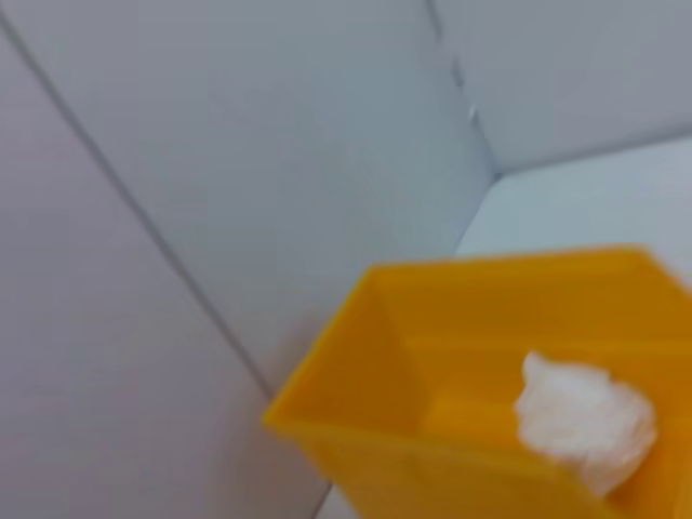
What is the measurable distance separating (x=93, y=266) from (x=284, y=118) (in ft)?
0.581

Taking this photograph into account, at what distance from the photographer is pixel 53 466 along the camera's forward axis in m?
0.329

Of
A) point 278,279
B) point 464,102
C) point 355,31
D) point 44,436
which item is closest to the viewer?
point 44,436

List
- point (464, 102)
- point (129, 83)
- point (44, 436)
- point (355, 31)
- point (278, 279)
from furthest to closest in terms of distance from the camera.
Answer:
point (464, 102)
point (355, 31)
point (278, 279)
point (129, 83)
point (44, 436)

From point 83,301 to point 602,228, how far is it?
1.284 feet

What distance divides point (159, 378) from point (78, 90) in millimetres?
163

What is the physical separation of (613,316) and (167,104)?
0.277m

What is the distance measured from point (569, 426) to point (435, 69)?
37.8 centimetres

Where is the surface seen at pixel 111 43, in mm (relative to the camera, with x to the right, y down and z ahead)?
(-124, -120, 364)

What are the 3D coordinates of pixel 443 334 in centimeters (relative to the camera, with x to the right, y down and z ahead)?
(6.7, 4.6, 42.3)

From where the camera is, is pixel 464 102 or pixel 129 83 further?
pixel 464 102

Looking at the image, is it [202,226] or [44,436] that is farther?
[202,226]

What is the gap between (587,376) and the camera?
0.354 meters

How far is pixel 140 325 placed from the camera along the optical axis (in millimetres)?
369

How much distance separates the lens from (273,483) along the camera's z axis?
0.436 metres

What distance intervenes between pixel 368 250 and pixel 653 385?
23.2 cm

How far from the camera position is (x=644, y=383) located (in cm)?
36.2

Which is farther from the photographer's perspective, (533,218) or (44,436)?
(533,218)

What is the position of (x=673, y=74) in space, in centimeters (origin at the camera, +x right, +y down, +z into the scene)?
(30.2, -17.1, 60.1)

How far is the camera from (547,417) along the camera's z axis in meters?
0.354

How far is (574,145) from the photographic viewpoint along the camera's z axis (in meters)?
0.652

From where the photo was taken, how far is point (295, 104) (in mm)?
470

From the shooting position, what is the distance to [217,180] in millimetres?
414
